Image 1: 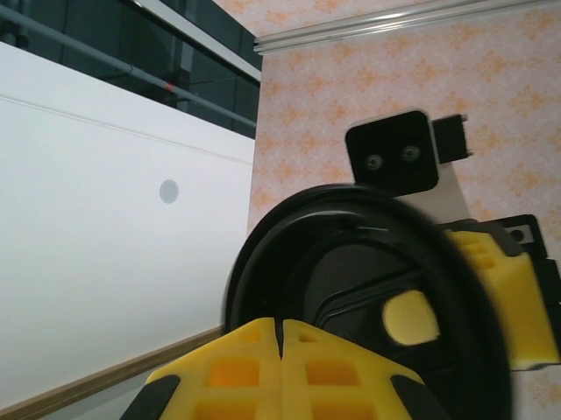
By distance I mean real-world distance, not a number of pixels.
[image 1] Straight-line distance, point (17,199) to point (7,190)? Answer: approximately 0.05 m
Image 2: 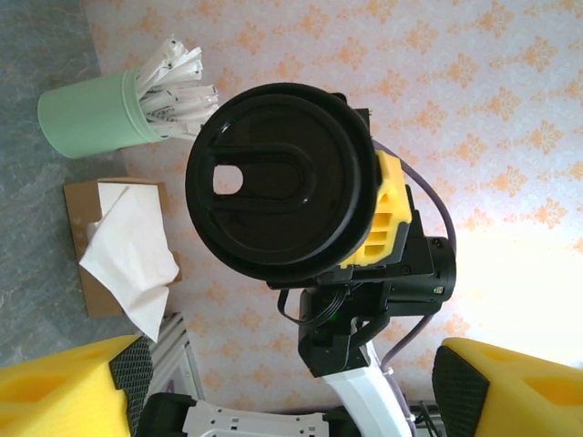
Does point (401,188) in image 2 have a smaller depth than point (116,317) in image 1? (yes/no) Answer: yes
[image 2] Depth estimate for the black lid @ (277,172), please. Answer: approximately 0.15 m
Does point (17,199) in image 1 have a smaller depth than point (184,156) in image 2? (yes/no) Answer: no
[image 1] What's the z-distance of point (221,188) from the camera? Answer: approximately 2.40 m
